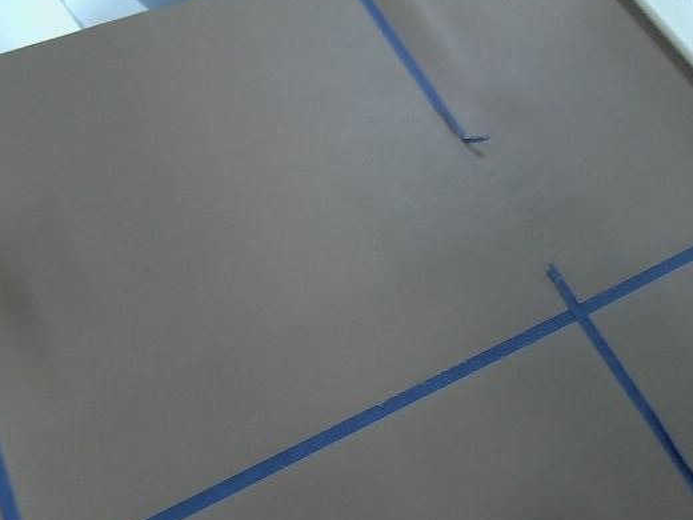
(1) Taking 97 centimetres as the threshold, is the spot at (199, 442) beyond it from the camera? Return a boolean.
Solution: false
